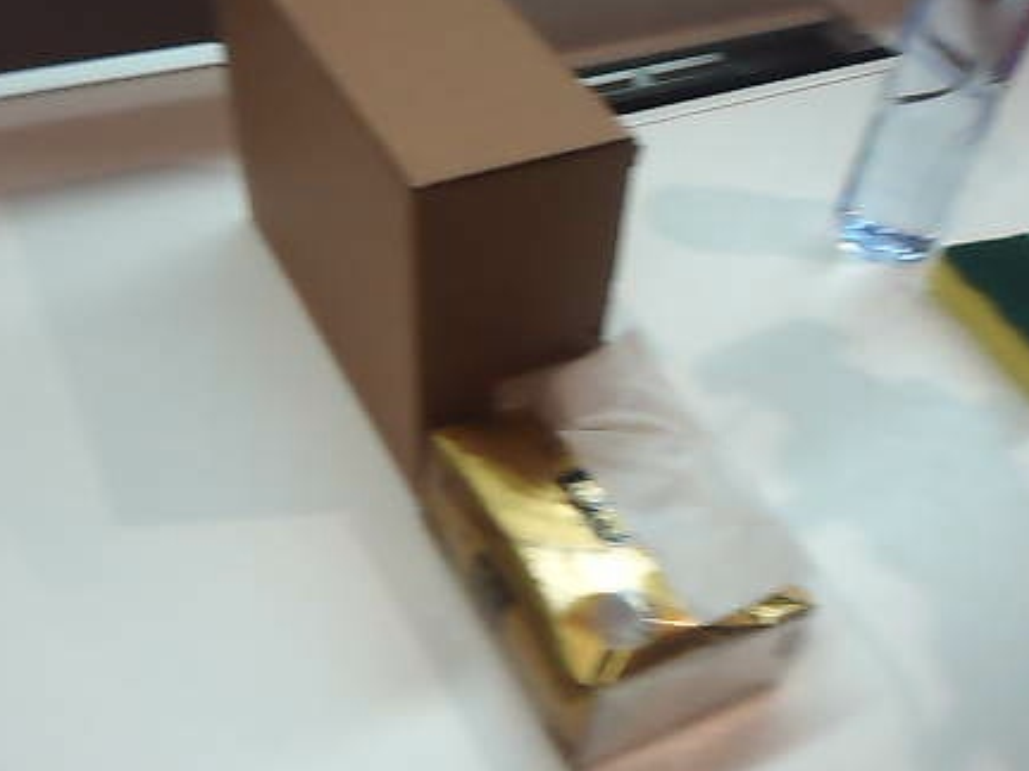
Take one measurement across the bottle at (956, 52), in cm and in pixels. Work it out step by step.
True span ≈ 6.1 cm
Edges: (903, 29), (1012, 77)
Span in the image = √((1012 − 903)² + (77 − 29)²) = 119 px
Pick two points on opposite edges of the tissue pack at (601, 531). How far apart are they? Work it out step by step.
True span ≈ 13.1 cm
Edges: (539, 422), (705, 711)
Span in the image = √((705 − 539)² + (711 − 422)²) = 333 px
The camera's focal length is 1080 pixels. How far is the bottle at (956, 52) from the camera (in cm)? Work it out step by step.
Depth = focal length × true span / span in the image = 1080 × 6.1 / 119 = 55.4 cm
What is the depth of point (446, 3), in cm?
44.5
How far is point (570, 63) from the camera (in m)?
0.787
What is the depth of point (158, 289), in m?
0.573
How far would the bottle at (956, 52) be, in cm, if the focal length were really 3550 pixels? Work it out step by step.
Depth = focal length × true span / span in the image = 3550 × 6.1 / 119 = 182.0 cm
